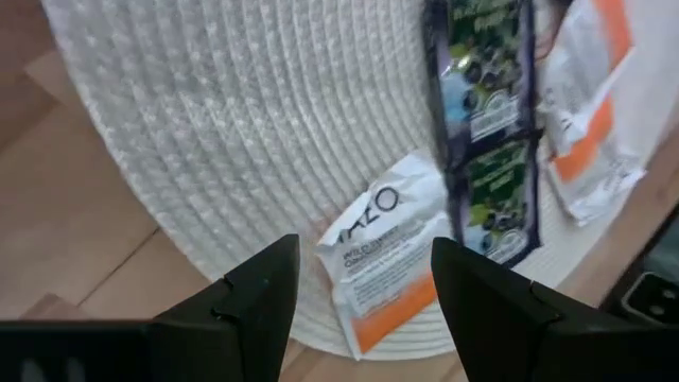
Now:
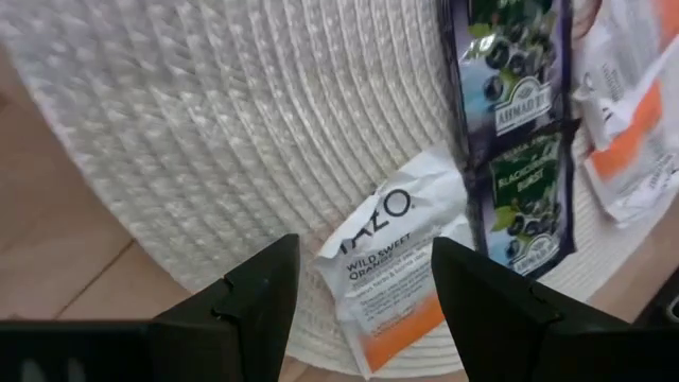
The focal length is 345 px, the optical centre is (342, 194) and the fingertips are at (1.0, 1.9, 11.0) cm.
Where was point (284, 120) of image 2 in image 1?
[291, 125]
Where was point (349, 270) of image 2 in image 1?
[345, 258]
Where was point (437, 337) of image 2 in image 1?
[422, 323]
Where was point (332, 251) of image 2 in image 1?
[331, 239]
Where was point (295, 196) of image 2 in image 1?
[298, 192]
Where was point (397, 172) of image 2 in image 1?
[386, 172]
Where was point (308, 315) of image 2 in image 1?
[307, 301]
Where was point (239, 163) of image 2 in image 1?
[251, 162]
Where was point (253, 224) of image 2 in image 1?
[261, 216]
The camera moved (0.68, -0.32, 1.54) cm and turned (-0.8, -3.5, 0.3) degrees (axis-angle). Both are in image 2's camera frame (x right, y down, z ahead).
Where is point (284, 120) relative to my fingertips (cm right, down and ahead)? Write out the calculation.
Match in image 1: (291, 125)
Lens distortion: small
With the camera's turn undone = (291, 125) rotated by (0.8, 3.5, -0.3) degrees = (312, 121)
Shift in x = 312 - 284 = 28 px
Pixels from centre = 312 - 342 = -30 px
Depth = (focal length * move right - pixels from centre * move ahead) / shift = (345 * 0.68 - (-30) * 1.54) / 28 = (234.6 - (-46.2)) / 28 = 280.8 / 28 = 10.0 cm
Right of the camera = (x - centre x) * depth / focal length = (284 - 342) * 10.0 / 345 = -1.7 cm
Down from the camera = (y - centre y) * depth / focal length = (120 - 194) * 10.0 / 345 = -2.1 cm
From the fingertips = (right, down, depth) - fingertips = (-1.7, -2.1, 10.0) - (1.0, 1.9, 11.0) = (-2.7, -4.0, -1.0) cm
Between the fingers? no
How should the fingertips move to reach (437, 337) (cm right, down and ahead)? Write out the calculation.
Match in image 1: (422, 323)
Lens distortion: small
With the camera's turn undone = (422, 323) rotated by (0.8, 3.5, -0.3) degrees = (445, 319)
Shift in y = 319 - 337 = -18 px
Pixels from centre = 319 - 194 = 125 px
Depth = (focal length * move down - pixels from centre * move ahead) / shift = (345 * (-0.32) - 125 * 1.54) / (-18) = (-110.4 - 192.5) / (-18) = -302.9 / (-18) = 16.8 cm
Right of the camera = (x - centre x) * depth / focal length = (437 - 342) * 16.8 / 345 = 4.6 cm
Down from the camera = (y - centre y) * depth / focal length = (337 - 194) * 16.8 / 345 = 7.0 cm
From the fingertips = (right, down, depth) - fingertips = (4.6, 7.0, 16.8) - (1.0, 1.9, 11.0) = (3.6, 5.1, 5.8) cm
Between the fingers? no
